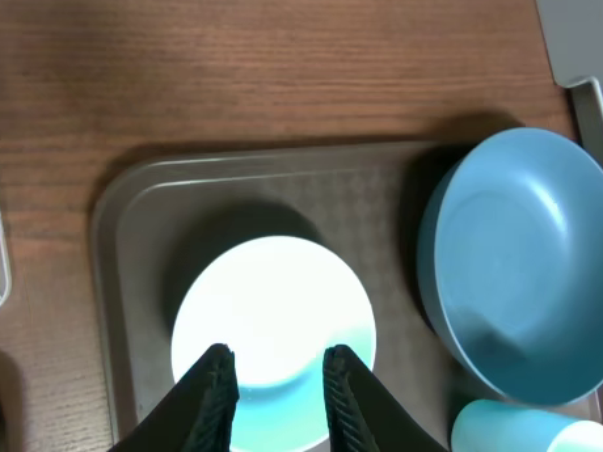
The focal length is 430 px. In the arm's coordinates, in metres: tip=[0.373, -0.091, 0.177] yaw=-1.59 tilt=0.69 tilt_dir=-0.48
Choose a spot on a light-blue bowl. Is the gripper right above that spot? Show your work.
Light-blue bowl: at (528, 261)
Spot straight below the gripper: (183, 316)
Gap right in the picture ≈ 0.295 m
Gap up in the picture ≈ 0.038 m
Picture right, in the arm's axes = (cos(yaw), sin(yaw)) = (cos(-1.59), sin(-1.59)) = (-0.019, -1.000)
Picture up, in the arm's axes = (-sin(yaw), cos(yaw)) = (1.000, -0.019)
Move = gap right × picture right + gap up × picture up = 0.295 × (-0.019, -1.000) + 0.038 × (1.000, -0.019) = (0.032, -0.296) m
Goal = tip + move = (0.373, -0.091) + (0.032, -0.296) = (0.405, -0.387) m
Length of the move = √(0.032² + (-0.296)²) = 0.298 m
Lined up (within 0.02 m)? 0.298 ≥ 0.02, so no
